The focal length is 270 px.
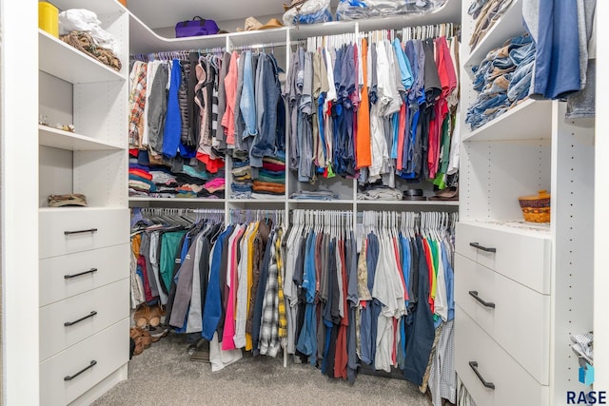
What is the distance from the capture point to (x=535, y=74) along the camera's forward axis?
2.22 feet

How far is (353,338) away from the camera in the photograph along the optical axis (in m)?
1.60

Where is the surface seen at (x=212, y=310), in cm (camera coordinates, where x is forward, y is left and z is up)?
(170, 57, -67)

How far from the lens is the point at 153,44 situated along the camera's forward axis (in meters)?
2.10

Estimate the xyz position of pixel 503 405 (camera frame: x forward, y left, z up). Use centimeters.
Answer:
(97, -70, -72)

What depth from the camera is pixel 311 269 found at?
5.25ft

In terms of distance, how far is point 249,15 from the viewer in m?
2.27

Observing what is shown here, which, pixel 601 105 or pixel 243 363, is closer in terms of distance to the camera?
pixel 601 105

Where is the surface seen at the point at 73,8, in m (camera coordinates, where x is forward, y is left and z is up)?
(1.63, 1.37, 1.16)

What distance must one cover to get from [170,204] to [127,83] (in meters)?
1.06

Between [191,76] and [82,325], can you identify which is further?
[191,76]

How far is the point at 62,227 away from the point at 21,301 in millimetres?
476

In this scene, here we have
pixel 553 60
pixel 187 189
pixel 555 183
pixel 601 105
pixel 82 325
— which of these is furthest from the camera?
pixel 187 189

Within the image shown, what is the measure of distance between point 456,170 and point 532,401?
110 cm

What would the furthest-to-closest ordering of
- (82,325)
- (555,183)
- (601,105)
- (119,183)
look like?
(119,183) → (82,325) → (555,183) → (601,105)

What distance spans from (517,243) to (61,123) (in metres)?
2.42

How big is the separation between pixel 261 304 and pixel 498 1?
6.09ft

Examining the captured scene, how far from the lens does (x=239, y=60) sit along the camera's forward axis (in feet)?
5.86

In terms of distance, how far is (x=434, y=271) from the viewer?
152 cm

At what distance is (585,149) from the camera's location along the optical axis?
2.58ft

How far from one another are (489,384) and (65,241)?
192 centimetres

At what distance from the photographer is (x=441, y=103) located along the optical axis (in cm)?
158

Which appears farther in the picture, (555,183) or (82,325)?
(82,325)
